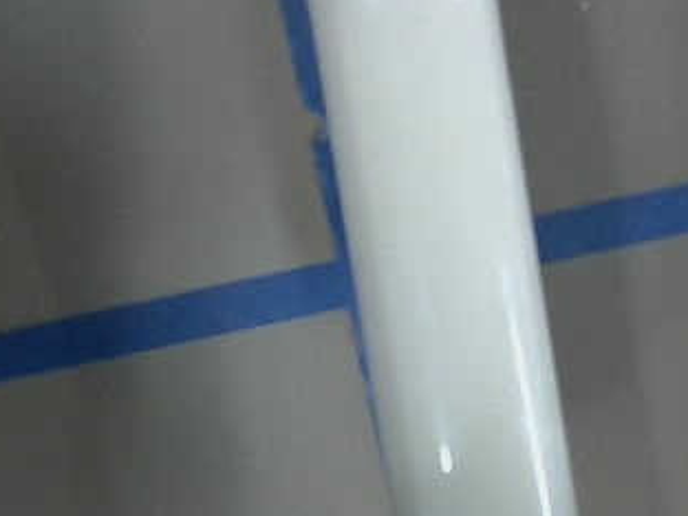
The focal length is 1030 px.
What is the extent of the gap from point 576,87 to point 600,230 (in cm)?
2.7

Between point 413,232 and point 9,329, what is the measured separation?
101mm

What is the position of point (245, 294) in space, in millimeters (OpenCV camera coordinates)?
(-18, 7, 197)

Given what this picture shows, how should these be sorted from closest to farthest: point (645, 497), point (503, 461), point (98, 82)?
point (503, 461)
point (98, 82)
point (645, 497)

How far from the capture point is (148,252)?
7.62 inches

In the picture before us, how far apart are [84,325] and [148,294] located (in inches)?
0.53

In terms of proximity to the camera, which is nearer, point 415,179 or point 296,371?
point 415,179

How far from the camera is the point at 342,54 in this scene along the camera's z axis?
0.420 ft

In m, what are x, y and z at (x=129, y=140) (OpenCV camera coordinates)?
(-0.038, -0.021, 0.188)

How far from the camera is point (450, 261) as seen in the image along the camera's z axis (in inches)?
4.94

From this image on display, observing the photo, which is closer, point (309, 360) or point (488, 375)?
point (488, 375)

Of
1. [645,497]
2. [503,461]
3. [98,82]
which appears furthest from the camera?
[645,497]

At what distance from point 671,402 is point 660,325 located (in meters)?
0.017

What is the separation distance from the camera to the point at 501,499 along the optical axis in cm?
12.5

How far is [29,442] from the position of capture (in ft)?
0.668

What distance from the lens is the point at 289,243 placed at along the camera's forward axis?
194 mm

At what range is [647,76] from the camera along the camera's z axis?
18.7cm

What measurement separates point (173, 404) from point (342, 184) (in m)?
0.087

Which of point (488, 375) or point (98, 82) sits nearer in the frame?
point (488, 375)

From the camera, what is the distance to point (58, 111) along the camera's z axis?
18.6 cm

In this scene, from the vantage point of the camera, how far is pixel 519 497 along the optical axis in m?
0.125

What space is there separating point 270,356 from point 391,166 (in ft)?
0.269

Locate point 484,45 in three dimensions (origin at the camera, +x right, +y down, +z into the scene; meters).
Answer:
(0.017, -0.026, 0.127)
